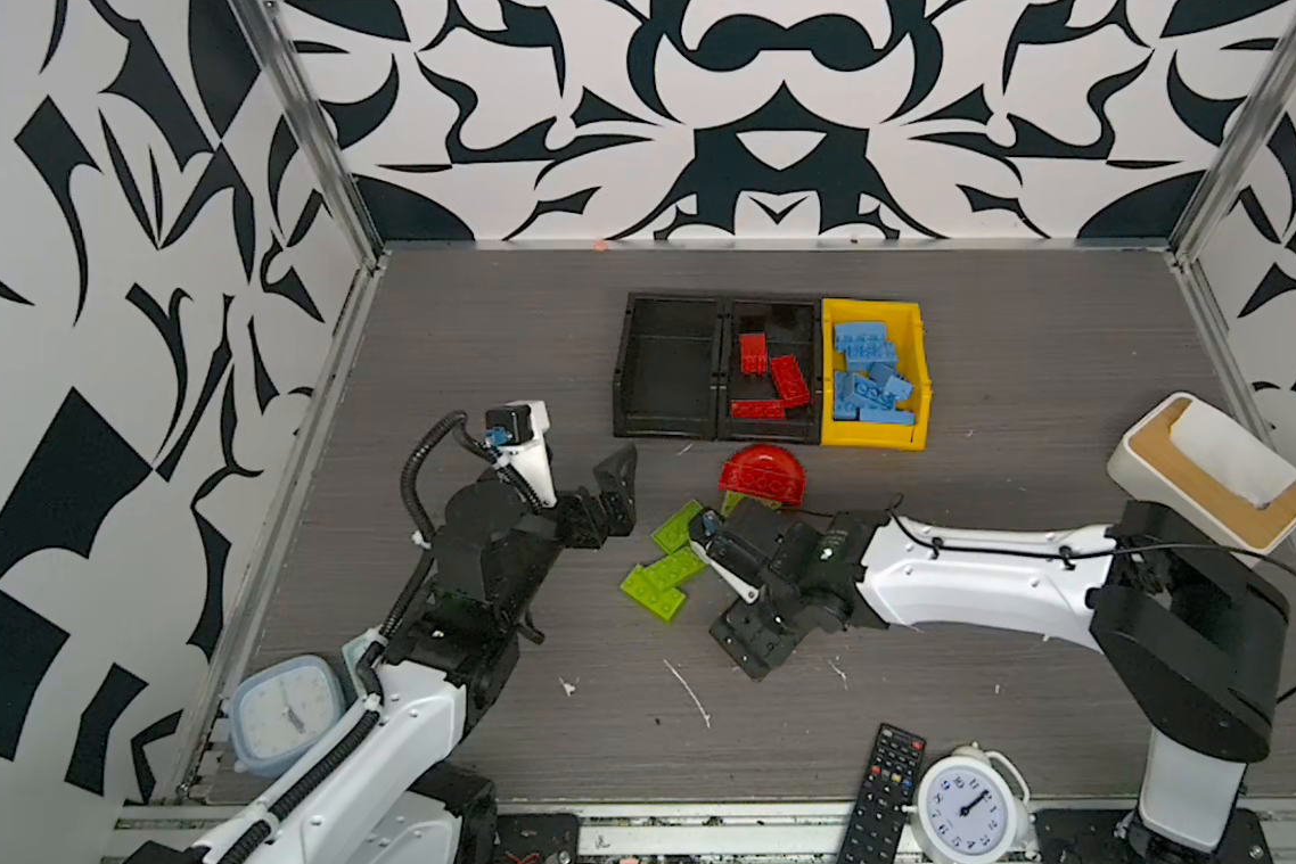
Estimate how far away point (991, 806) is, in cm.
76.2
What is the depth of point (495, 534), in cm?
62.8
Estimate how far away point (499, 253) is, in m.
1.259
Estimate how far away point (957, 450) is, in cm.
103.5
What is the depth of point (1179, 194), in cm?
122.8
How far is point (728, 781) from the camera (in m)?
0.801
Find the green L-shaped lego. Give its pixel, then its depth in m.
(659, 585), 0.892 m
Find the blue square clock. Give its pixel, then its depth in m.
(276, 707), 0.809 m
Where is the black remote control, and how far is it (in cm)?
(891, 772), 79.2 cm
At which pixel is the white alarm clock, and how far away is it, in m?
(970, 812), 0.758 m
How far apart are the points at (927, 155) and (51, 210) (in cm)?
96.1
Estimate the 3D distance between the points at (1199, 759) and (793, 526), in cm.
31.3
